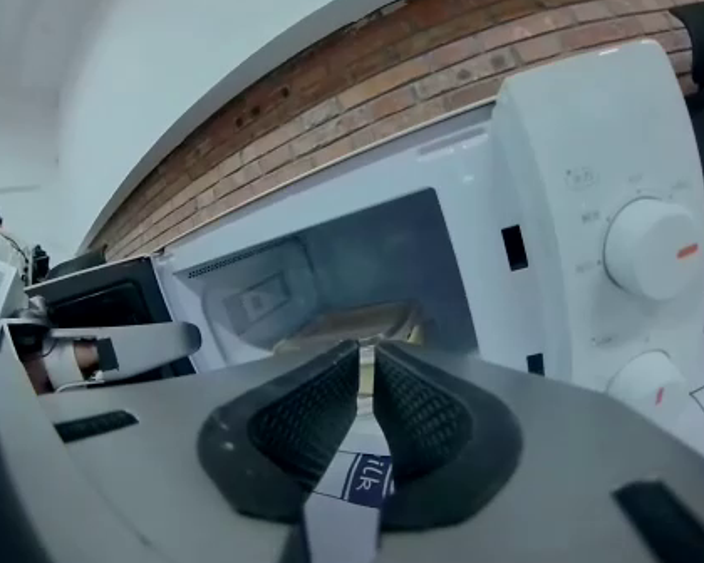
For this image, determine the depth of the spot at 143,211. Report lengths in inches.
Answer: 42.3
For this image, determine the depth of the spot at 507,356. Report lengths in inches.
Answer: 5.5
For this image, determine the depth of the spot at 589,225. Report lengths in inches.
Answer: 2.9
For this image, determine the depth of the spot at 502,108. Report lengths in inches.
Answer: 3.1
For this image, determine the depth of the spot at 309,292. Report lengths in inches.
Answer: 19.0
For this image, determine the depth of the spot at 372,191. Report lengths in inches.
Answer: 5.2
